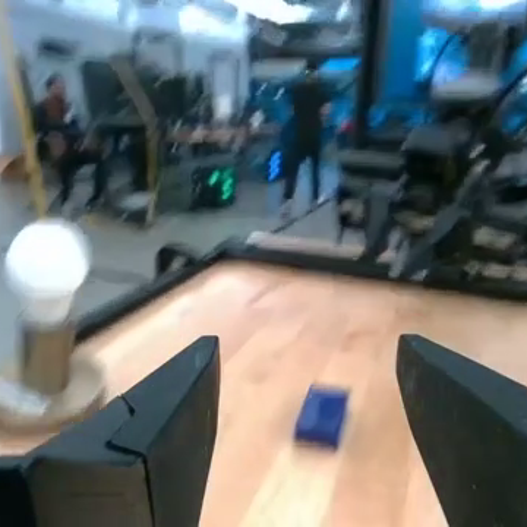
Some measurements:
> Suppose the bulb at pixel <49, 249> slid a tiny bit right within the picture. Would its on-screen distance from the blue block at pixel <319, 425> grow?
no
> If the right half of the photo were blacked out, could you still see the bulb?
yes
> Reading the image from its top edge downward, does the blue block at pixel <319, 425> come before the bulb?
no
